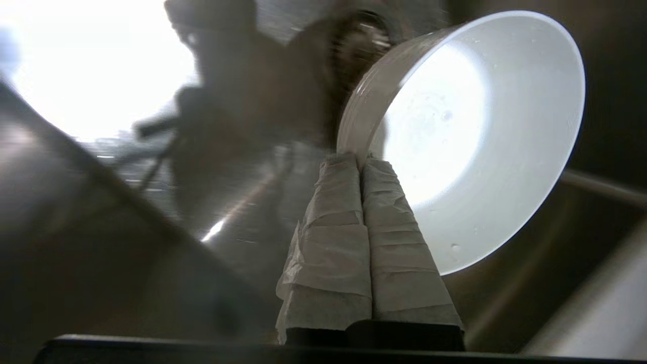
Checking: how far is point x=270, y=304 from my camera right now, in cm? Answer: 34.3
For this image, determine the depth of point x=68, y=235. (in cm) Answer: 23.7
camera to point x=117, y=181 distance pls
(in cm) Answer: 24.6
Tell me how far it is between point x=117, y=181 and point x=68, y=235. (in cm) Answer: 5.1
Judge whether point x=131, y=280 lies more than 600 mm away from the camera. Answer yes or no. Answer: No
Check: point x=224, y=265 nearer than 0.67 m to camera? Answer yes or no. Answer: Yes
